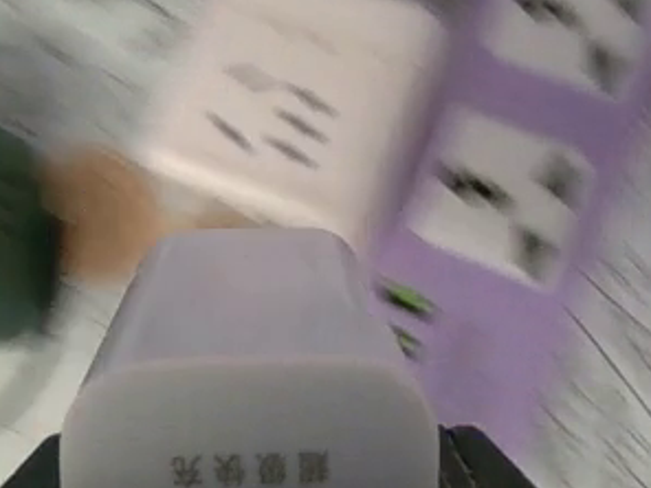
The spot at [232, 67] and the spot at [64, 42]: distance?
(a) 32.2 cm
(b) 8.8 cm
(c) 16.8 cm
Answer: (b) 8.8 cm
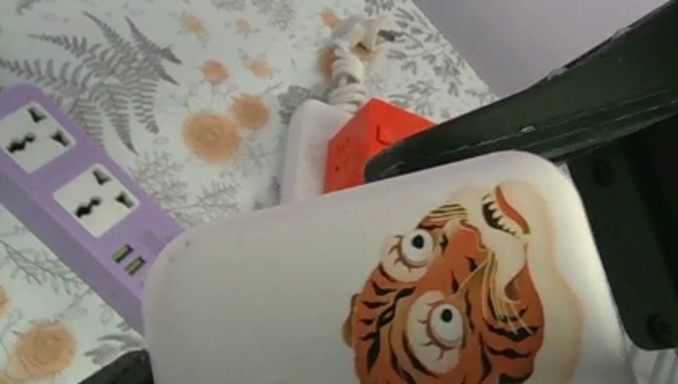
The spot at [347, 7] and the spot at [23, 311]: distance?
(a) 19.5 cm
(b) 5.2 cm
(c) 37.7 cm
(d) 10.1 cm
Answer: (c) 37.7 cm
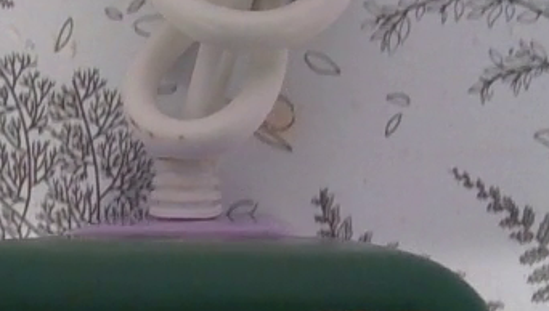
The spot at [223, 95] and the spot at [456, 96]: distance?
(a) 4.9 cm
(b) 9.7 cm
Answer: (a) 4.9 cm
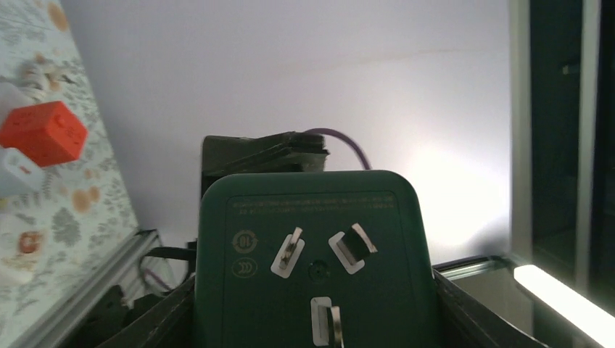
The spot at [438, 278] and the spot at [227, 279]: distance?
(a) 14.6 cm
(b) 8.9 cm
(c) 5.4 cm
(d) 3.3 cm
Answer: (c) 5.4 cm
